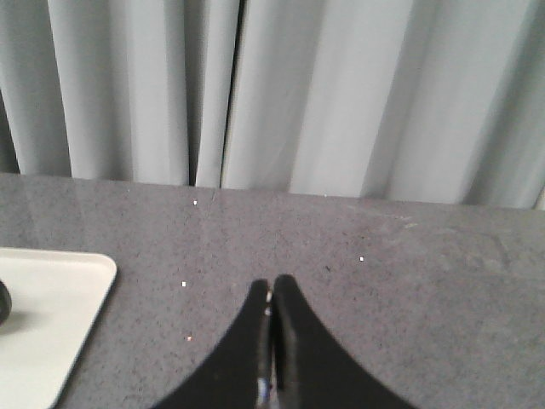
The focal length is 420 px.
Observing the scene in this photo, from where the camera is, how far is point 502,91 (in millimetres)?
626

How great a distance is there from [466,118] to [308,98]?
0.24m

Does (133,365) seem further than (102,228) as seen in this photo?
No

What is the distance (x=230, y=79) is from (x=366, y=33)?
0.659 feet

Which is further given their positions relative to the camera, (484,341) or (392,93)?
(392,93)

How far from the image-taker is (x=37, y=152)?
26.99 inches

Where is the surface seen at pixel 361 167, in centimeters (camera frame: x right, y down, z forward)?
(14.9, -4.4, 68.2)

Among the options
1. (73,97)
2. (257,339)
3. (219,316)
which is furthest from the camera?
(73,97)

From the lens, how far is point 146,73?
23.65 inches

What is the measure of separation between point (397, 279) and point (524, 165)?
34.2 cm

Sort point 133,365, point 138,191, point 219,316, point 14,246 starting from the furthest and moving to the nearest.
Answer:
point 138,191 → point 14,246 → point 219,316 → point 133,365

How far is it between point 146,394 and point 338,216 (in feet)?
1.24

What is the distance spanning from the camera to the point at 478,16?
587 mm

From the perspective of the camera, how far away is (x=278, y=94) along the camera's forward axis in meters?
0.64

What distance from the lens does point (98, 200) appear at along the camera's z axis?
0.63 meters

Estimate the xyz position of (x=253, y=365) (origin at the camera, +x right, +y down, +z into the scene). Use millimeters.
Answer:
(-3, 29, 72)

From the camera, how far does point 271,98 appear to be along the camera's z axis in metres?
0.63

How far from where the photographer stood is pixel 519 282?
54.9cm

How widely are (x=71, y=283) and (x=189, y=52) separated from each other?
1.131ft

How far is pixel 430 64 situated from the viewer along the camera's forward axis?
632mm

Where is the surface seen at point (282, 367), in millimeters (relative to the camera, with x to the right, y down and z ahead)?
(2, 34, 83)

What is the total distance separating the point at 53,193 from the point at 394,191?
0.56 meters

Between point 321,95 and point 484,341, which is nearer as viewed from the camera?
point 484,341
